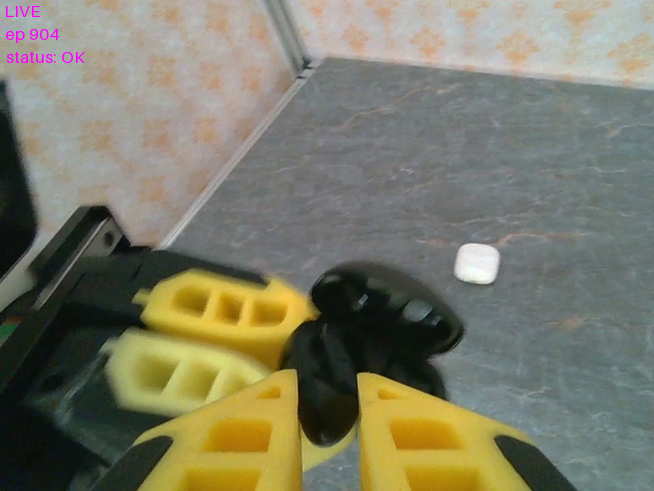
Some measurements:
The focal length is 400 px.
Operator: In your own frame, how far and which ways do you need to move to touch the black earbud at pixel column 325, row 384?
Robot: Seen from the gripper's frame, the fingertips reach the black earbud at pixel column 325, row 384 by moving 0.002 m to the left, 0.003 m up and 0.000 m back.
